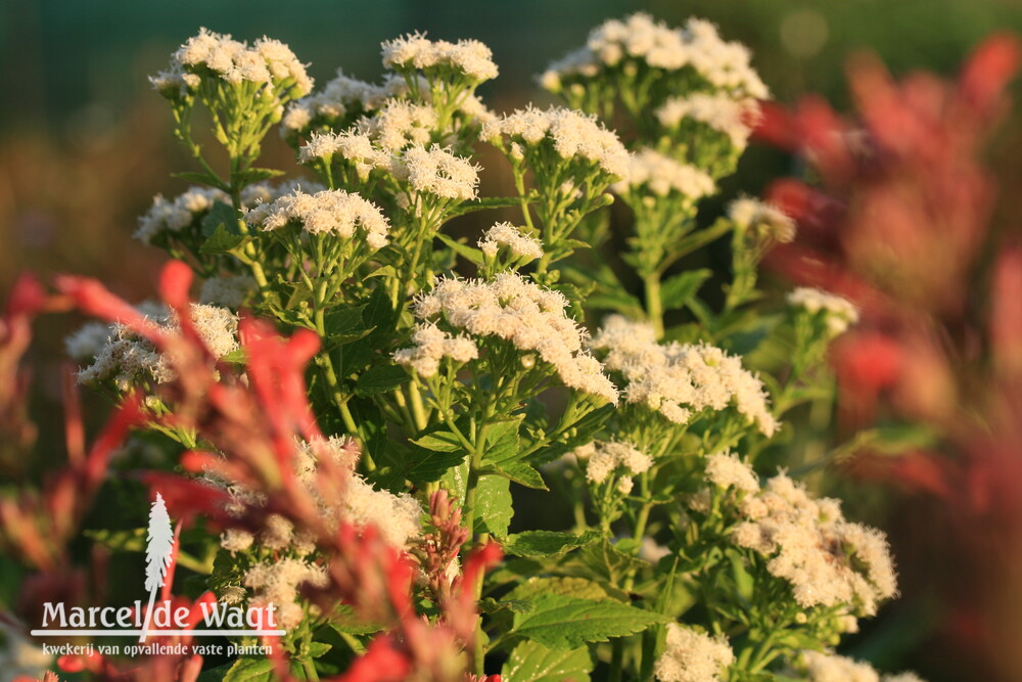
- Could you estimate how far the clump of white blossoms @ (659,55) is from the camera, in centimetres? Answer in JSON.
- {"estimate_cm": 57.0}
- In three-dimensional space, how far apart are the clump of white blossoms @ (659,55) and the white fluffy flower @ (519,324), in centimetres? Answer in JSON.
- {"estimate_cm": 20.2}
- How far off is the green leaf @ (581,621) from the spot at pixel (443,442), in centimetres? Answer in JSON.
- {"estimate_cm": 6.5}
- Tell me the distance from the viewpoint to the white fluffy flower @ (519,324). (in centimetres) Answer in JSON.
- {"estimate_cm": 40.4}
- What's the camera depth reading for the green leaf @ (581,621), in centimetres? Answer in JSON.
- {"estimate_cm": 42.8}
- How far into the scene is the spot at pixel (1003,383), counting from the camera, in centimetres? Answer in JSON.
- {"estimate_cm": 28.0}
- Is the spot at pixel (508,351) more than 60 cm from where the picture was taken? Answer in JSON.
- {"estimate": false}
